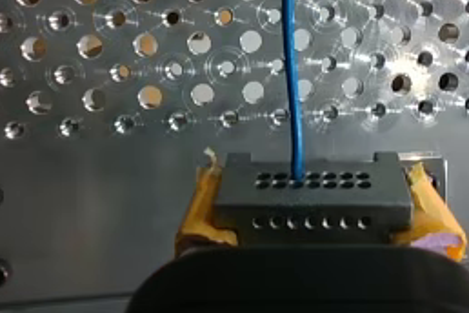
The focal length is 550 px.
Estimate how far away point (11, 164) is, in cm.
20.8
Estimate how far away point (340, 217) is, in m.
0.11
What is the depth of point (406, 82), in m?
0.22
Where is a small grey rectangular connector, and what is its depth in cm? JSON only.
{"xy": [348, 206], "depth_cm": 11.2}
